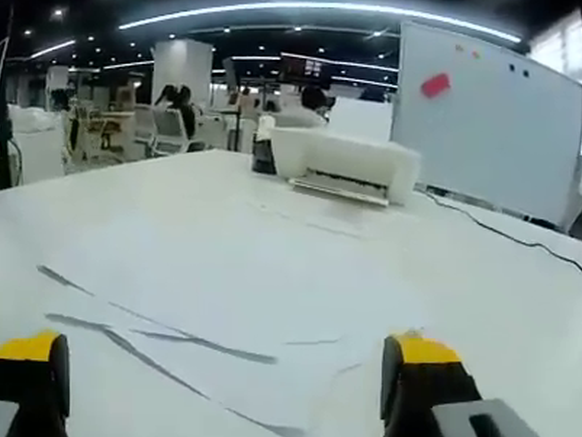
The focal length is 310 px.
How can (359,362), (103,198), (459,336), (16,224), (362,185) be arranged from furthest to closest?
(362,185) → (103,198) → (16,224) → (459,336) → (359,362)

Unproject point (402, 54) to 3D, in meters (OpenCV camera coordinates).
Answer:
(0.443, -0.582, 0.957)

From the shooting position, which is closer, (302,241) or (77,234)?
(77,234)

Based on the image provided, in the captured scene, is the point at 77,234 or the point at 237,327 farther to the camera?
the point at 77,234

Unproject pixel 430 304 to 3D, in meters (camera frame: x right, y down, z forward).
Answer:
(0.185, 0.109, 0.357)

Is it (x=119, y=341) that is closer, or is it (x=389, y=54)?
(x=119, y=341)

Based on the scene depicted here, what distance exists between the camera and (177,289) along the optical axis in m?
0.31

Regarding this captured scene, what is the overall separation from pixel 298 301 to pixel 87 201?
0.45 meters

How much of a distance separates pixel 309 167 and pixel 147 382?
75.0 centimetres

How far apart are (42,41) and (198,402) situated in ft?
21.09

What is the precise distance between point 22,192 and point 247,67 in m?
5.75

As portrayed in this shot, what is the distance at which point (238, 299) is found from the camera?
0.32 meters

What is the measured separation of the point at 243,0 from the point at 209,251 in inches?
178.22

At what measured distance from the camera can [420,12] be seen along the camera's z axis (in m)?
3.02

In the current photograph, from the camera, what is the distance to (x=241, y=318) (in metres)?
0.28

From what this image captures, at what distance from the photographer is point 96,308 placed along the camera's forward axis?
0.24 meters

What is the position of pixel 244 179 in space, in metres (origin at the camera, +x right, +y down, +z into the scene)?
(-0.125, -0.107, 0.818)

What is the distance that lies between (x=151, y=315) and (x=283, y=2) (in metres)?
4.57

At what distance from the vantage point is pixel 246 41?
5171 millimetres

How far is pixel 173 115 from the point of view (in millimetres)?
2829

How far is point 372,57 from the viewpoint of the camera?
16.380 feet

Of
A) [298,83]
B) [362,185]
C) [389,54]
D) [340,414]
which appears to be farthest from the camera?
[389,54]

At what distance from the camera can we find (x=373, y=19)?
4.14 meters
